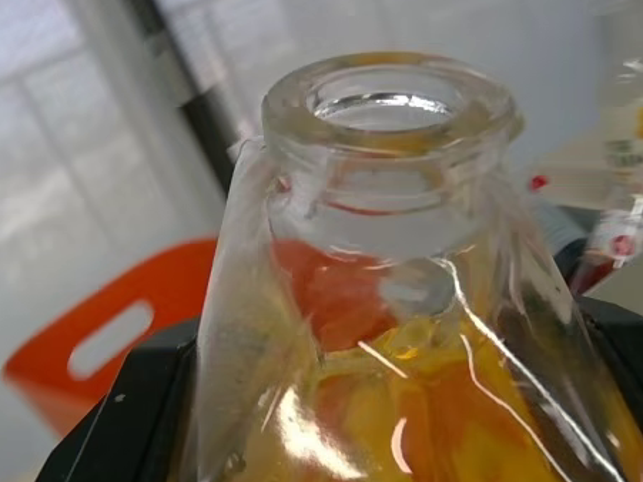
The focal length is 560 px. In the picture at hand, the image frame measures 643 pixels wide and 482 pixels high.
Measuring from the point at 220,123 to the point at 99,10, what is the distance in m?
0.173

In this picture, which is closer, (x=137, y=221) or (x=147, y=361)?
(x=147, y=361)

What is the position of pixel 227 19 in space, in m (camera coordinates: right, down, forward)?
(-0.113, -0.265, 0.684)

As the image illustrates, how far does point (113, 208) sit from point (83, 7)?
21.8 centimetres

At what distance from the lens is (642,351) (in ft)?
0.230

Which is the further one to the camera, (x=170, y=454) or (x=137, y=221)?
(x=137, y=221)

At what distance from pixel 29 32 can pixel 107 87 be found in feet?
0.302

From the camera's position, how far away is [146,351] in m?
0.073

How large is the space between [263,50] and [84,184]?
0.882 feet

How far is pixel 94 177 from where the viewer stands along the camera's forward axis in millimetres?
638

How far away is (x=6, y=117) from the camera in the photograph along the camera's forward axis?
23.63 inches

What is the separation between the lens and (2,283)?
0.611 m

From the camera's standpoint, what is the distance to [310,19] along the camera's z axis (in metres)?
0.729

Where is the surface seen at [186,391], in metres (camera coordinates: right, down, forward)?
(-0.017, 0.019, 0.069)

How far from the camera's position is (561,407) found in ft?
0.212

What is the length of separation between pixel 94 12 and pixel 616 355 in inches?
26.39

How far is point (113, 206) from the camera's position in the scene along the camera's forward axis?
648 mm

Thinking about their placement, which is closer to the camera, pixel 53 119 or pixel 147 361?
pixel 147 361

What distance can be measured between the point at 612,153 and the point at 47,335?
0.479m

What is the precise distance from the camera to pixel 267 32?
0.707 m

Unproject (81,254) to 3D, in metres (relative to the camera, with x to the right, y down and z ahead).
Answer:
(-0.273, 0.016, 0.641)
